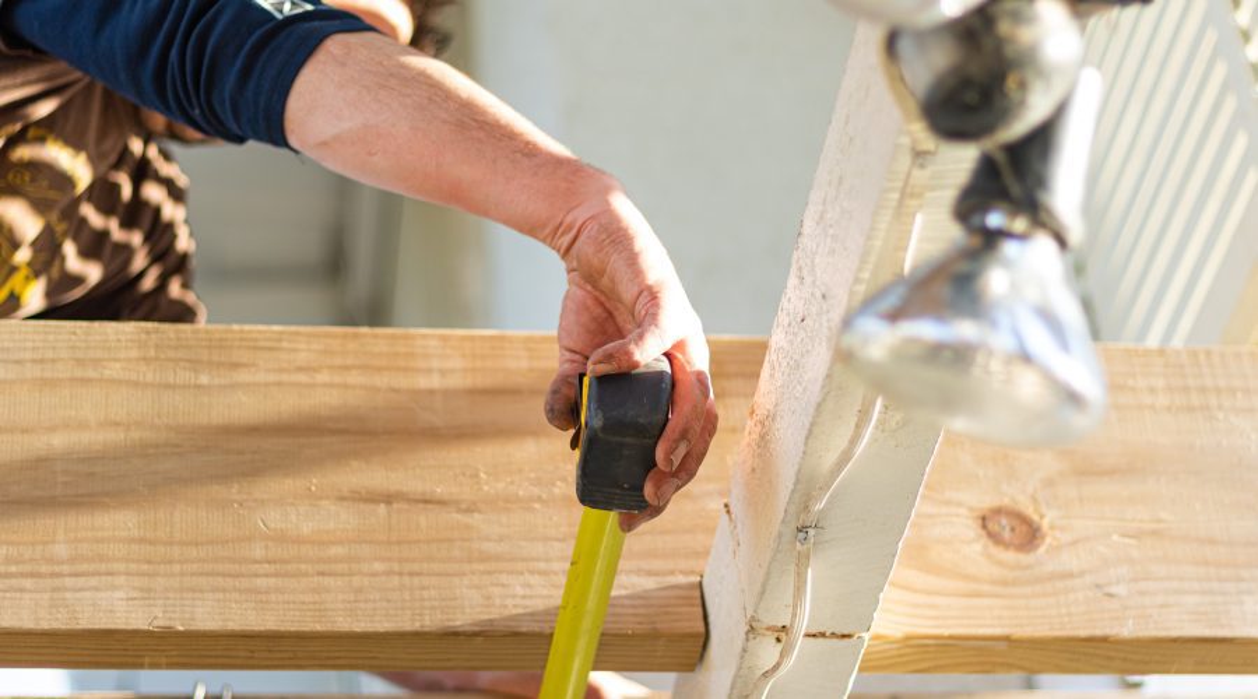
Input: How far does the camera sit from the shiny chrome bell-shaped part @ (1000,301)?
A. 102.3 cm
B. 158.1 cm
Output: A. 102.3 cm
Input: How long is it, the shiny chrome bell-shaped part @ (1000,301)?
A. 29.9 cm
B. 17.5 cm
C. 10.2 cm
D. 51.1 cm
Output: B. 17.5 cm
